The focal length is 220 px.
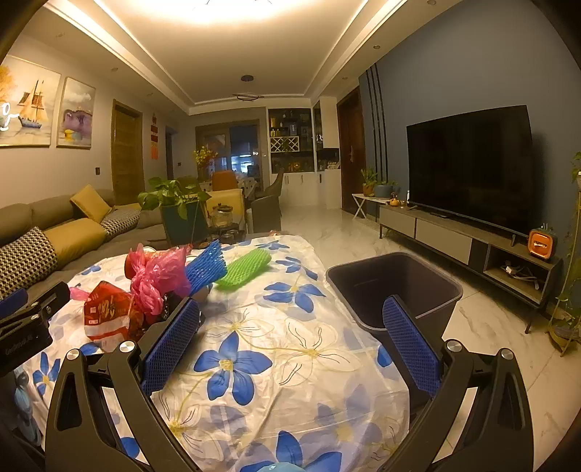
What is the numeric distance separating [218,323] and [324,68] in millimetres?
4010

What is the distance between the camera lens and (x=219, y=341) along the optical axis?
0.27m

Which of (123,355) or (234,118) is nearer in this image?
(123,355)

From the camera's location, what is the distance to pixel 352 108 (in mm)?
3468

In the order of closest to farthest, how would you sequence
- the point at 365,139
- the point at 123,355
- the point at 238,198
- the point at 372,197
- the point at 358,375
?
the point at 123,355 → the point at 358,375 → the point at 238,198 → the point at 372,197 → the point at 365,139

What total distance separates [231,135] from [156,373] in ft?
17.66

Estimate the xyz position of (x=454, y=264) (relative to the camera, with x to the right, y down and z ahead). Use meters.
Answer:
(1.403, 0.217, 1.513)

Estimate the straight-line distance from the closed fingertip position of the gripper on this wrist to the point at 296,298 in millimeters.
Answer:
240

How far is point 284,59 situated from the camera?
2655 millimetres

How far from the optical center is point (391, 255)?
497mm

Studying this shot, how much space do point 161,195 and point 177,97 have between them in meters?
4.04

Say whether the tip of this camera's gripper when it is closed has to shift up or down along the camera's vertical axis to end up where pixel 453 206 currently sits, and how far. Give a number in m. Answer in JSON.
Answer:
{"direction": "up", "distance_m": 0.299}

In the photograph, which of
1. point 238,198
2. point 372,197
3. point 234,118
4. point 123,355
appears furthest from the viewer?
point 234,118

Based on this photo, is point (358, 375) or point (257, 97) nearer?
point (358, 375)

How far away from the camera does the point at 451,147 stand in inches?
53.01

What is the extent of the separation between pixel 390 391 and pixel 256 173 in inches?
202.01

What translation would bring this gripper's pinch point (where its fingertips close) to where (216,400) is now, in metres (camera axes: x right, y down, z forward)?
(-0.075, 0.131, 0.051)

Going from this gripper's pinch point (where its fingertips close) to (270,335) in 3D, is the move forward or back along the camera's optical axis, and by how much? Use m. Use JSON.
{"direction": "forward", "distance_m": 0.145}

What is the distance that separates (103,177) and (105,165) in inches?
6.56

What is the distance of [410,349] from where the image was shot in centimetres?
7.9

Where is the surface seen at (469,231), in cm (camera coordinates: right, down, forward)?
(123.9, -4.8, 117.1)

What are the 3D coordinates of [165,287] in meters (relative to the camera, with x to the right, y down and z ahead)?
(-0.192, 0.076, 0.307)

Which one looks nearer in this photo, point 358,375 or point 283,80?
point 358,375

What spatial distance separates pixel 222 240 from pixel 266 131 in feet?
14.44

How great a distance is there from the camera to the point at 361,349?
0.25 meters

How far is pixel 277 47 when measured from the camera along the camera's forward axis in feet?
7.50

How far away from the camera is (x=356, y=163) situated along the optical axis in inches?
146.92
